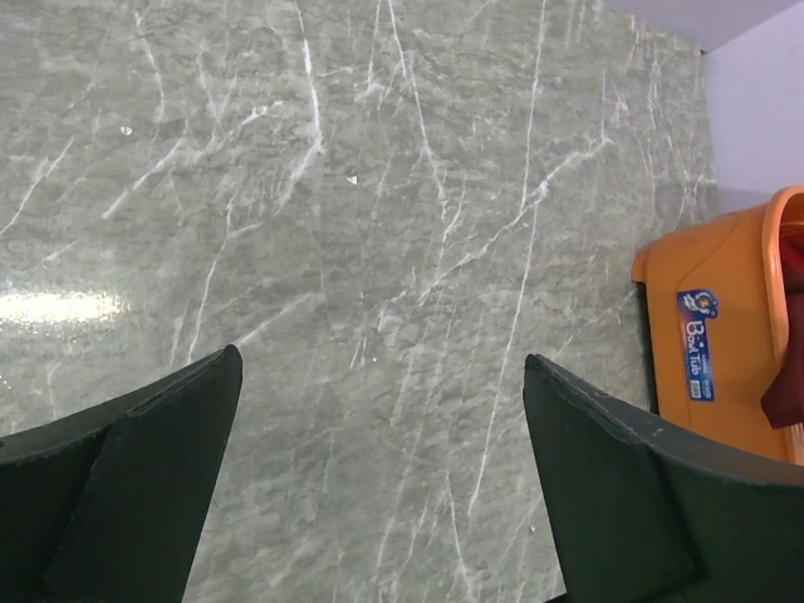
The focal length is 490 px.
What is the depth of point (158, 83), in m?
0.364
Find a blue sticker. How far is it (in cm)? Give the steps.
Location: (699, 302)
Endpoints: (696, 289), (709, 401)
Size in pixels = √((709 - 696)² + (401 - 289)²) = 113 px
Actual size ≈ 12.0 cm
Depth = focal length · actual size / size in pixels = 490 · 12.0 / 113 = 52.0 cm
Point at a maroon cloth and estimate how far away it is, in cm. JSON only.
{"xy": [783, 401], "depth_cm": 42.6}
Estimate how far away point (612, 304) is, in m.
0.587
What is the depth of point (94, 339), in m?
0.327
